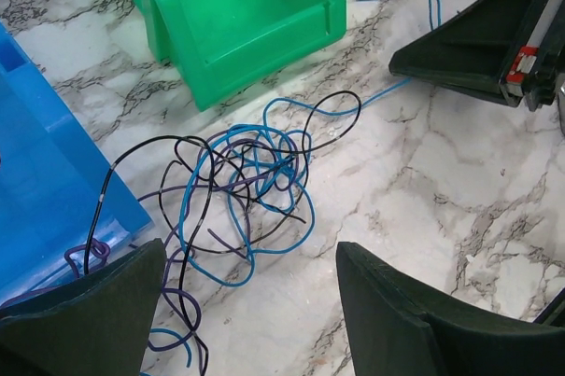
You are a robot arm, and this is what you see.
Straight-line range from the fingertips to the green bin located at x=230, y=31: 189 mm.
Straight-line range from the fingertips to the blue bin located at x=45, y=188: 148 mm.
